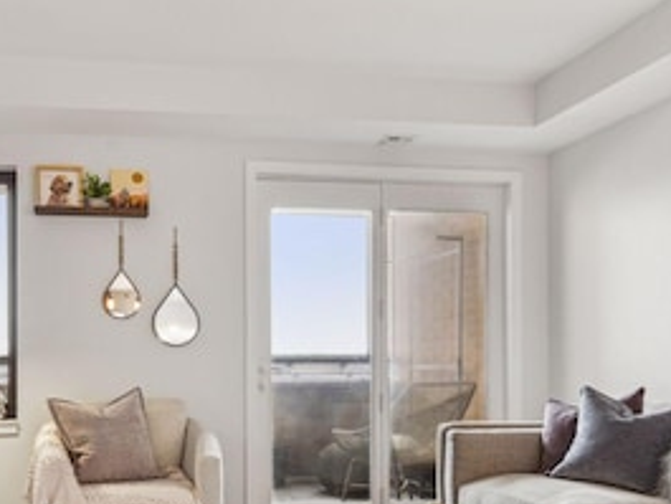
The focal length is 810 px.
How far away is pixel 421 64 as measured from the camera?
13.9 feet

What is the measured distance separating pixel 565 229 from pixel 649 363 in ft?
3.36

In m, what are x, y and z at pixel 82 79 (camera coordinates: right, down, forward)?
(-1.23, -0.82, 3.90)

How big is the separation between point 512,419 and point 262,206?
1.96m

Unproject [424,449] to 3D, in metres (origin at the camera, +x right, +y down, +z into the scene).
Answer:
(0.51, 1.17, 4.82)

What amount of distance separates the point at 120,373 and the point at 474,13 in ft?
8.01

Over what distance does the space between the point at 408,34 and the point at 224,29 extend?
0.82 m

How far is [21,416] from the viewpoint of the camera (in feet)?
13.3

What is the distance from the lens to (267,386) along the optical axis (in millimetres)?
4552

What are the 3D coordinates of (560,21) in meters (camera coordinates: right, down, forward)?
(0.93, -0.96, 3.80)

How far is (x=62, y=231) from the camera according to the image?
425 centimetres

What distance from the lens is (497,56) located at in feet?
13.7

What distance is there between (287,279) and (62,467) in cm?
193

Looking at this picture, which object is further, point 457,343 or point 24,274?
point 457,343

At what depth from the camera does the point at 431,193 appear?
5006mm

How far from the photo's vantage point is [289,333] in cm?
465

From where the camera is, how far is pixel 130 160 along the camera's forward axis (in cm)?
442

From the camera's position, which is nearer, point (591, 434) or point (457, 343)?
point (591, 434)

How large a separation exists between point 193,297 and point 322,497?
1.39 metres

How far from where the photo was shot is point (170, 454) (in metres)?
3.98

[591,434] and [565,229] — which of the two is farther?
[565,229]
